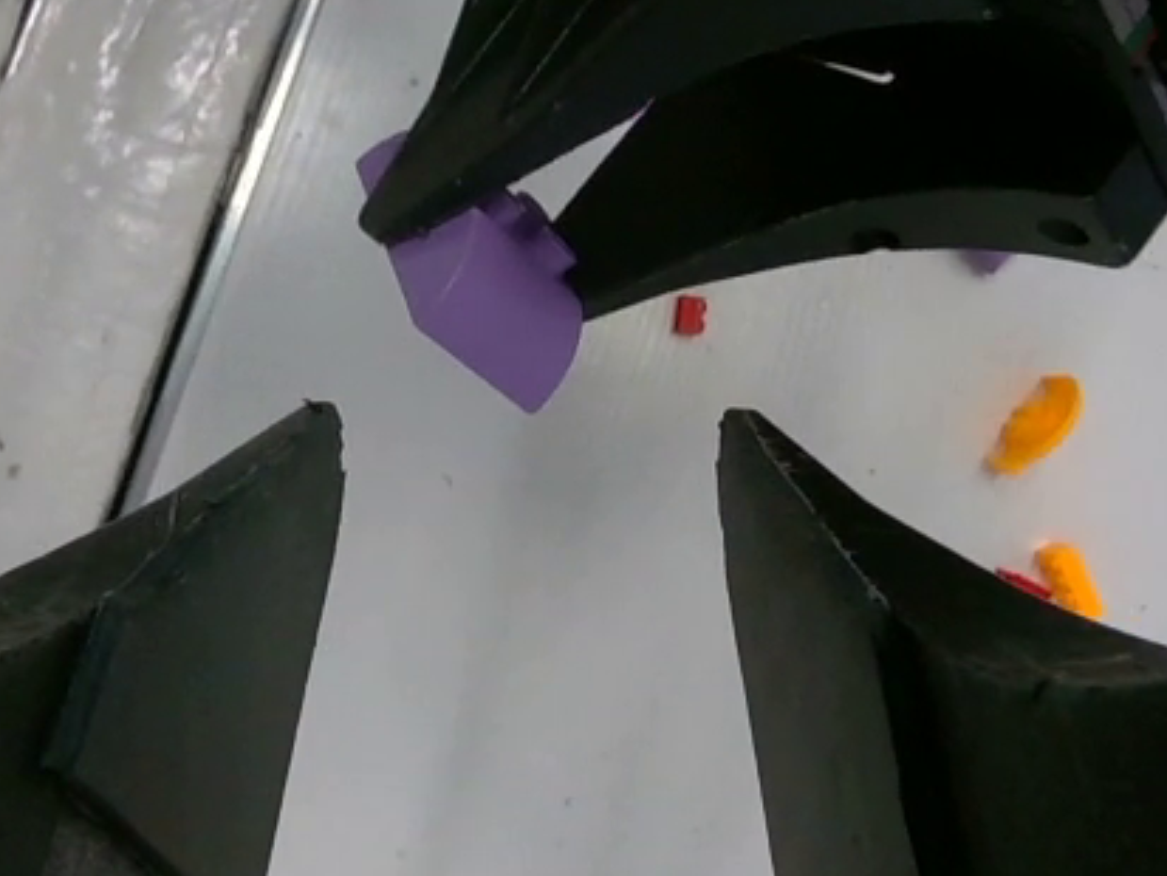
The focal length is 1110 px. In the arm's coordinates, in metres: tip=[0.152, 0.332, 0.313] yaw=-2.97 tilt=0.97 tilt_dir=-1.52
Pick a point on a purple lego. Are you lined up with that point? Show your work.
Purple lego: at (481, 278)
Where the gripper would land, going straight down: (437, 403)
Error right in the image ~ -0.003 m
Error up in the image ~ 0.024 m
Image right, in the arm's axes = (cos(yaw), sin(yaw)) = (cos(-2.97), sin(-2.97)) = (-0.985, -0.171)
Image up, in the arm's axes = (-sin(yaw), cos(yaw)) = (0.171, -0.985)
Move = error right * image right + error up * image up = -0.003 * (-0.985, -0.171) + 0.024 * (0.171, -0.985) = (0.007, -0.023) m
Goal = tip + move = (0.152, 0.332) + (0.007, -0.023) = (0.159, 0.309) m
Length of the move = sqrt(0.007**2 + (-0.023)**2) = 0.024 m
Lined up (within 0.02 m)? 0.024 >= 0.02, so no
